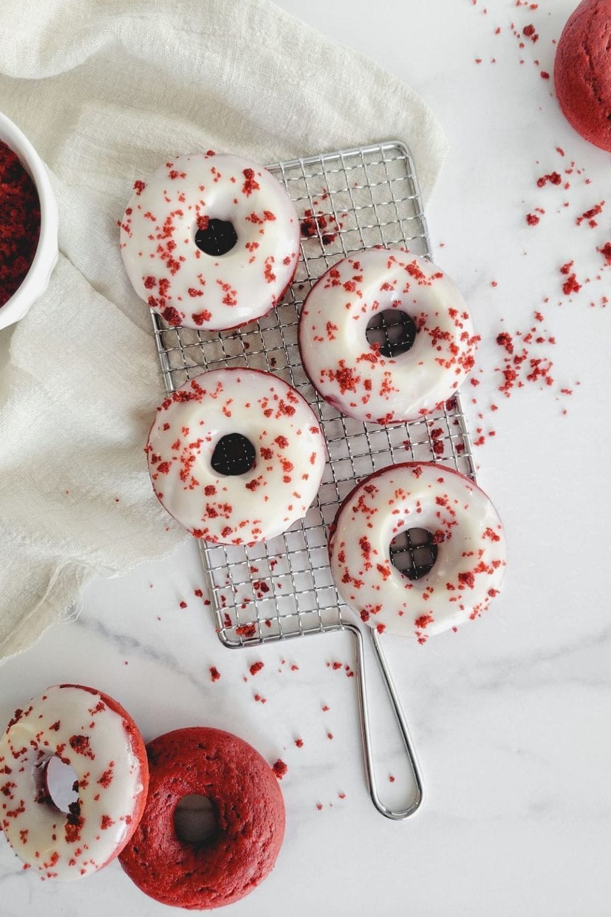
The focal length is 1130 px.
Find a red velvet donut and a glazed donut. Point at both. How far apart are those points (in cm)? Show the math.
Red velvet donut: at (234, 813), depth ~ 49.0 cm
Glazed donut: at (210, 212), depth ~ 47.7 cm
Offset across the image ~ 25.9 cm
Depth offset = 49.0 - 47.7 = 1.3 cm
Distance = sqrt(offset across the image**2 + depth offset**2) = sqrt(25.9**2 + 1.3**2) = 25.9 cm
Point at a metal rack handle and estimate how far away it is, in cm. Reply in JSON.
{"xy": [367, 725], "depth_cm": 51.3}
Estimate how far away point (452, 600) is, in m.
0.48
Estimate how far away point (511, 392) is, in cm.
51.1
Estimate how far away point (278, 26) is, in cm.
48.9
